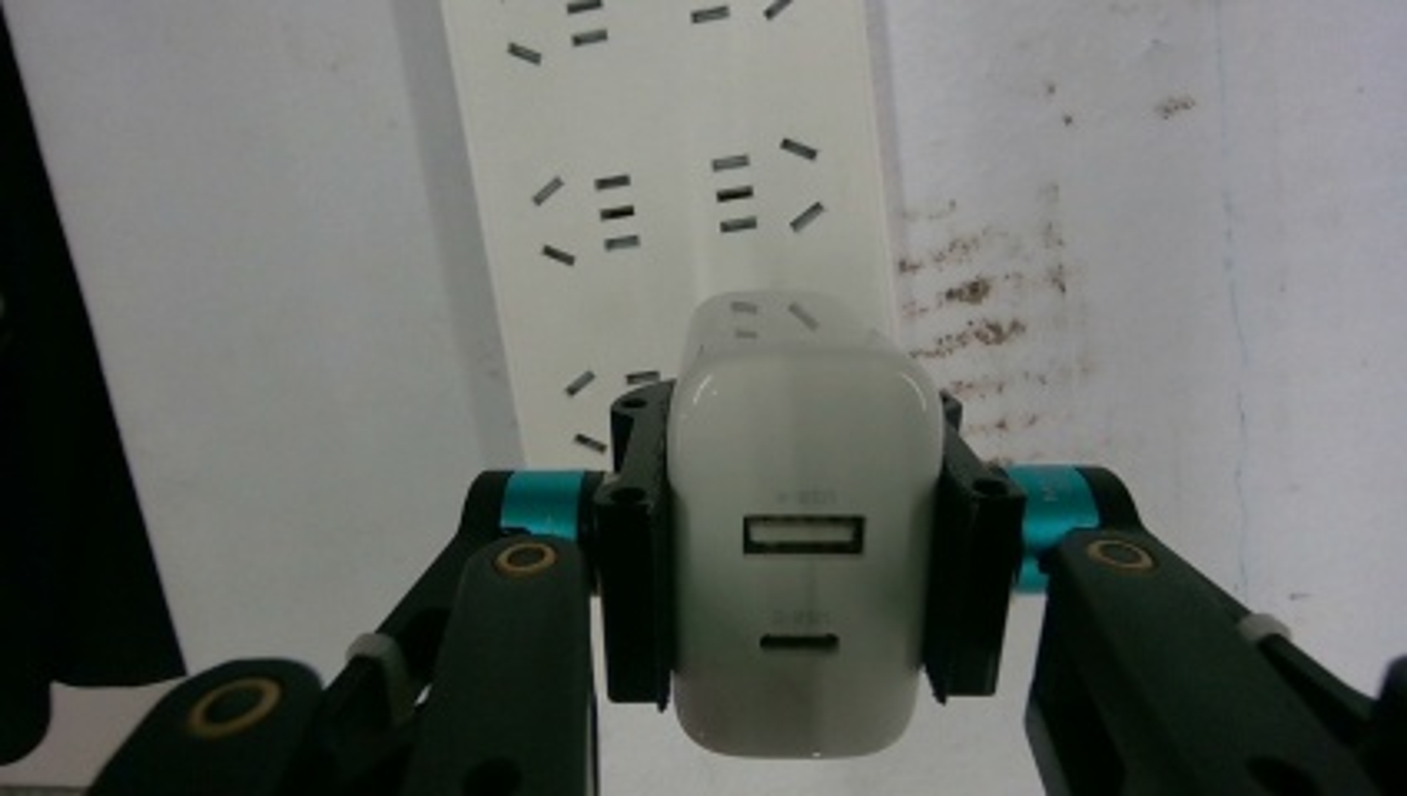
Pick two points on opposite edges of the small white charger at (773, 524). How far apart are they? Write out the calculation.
Real size ≈ 2.9 cm
Edges: (675, 524), (930, 524)
Size in pixels = 930 - 675 = 255 px
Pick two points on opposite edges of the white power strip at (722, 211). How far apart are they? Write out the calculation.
Real size ≈ 8.5 cm
Edges: (486, 238), (882, 194)
Size in pixels = sqrt((882 - 486)^2 + (238 - 194)^2) = 398 px
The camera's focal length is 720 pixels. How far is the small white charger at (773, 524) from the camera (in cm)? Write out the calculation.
Depth = focal length * real size / size in pixels = 720 * 2.9 / 255 = 8.2 cm
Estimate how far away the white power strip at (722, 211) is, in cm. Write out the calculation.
Depth = focal length * real size / size in pixels = 720 * 8.5 / 398 = 15.4 cm
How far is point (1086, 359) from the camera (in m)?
0.176
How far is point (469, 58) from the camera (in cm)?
15.2
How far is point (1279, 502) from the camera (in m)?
0.176
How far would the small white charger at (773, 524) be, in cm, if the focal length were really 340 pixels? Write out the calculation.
Depth = focal length * real size / size in pixels = 340 * 2.9 / 255 = 3.9 cm
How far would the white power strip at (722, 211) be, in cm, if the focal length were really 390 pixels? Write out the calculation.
Depth = focal length * real size / size in pixels = 390 * 8.5 / 398 = 8.3 cm
